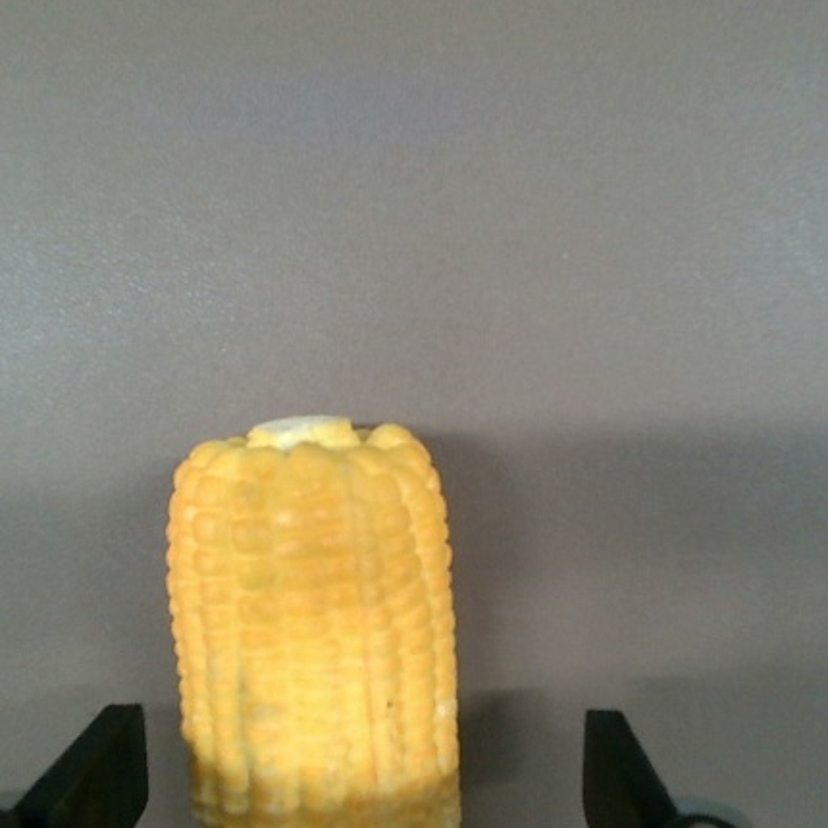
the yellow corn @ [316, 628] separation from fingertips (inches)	2.2
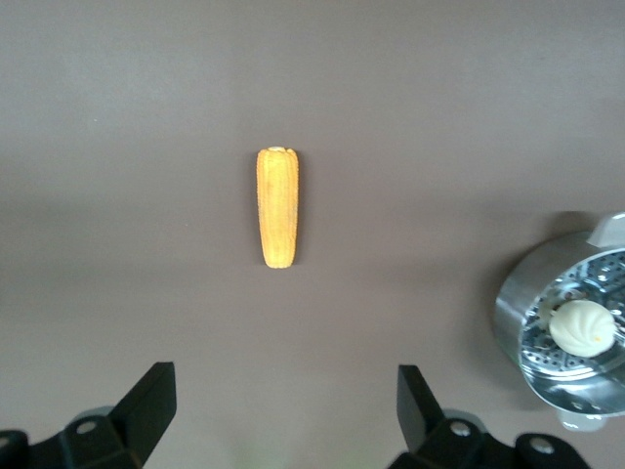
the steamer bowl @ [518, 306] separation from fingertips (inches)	16.5
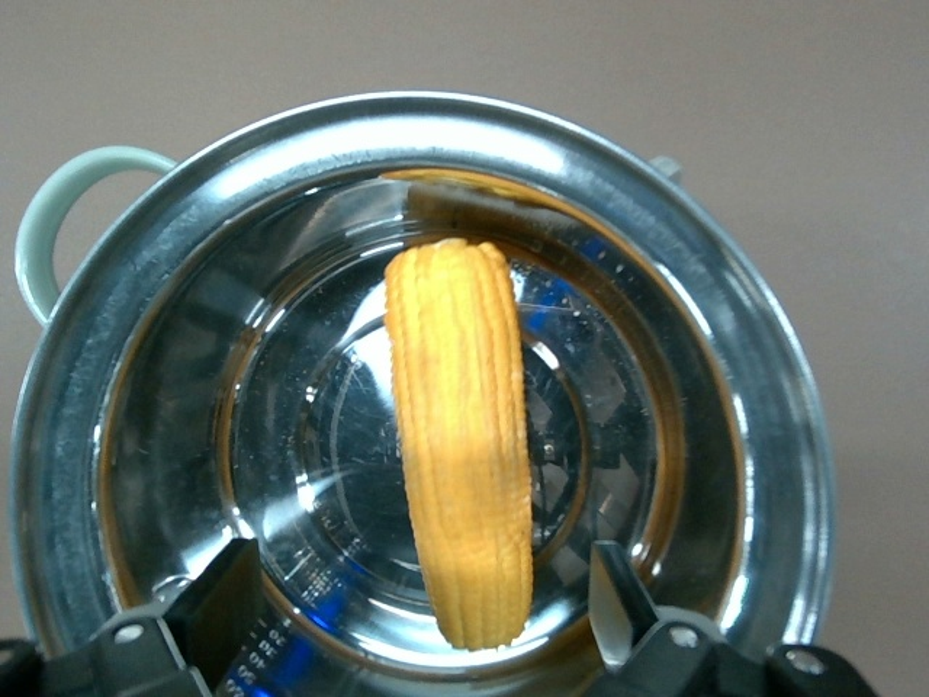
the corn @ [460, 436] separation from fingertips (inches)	1.5
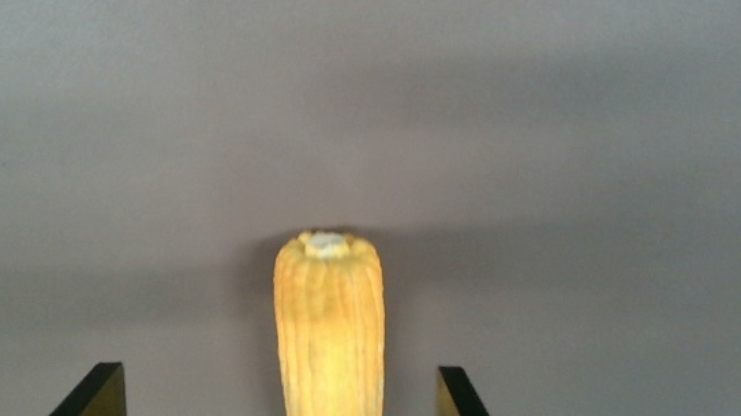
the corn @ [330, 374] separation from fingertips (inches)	3.1
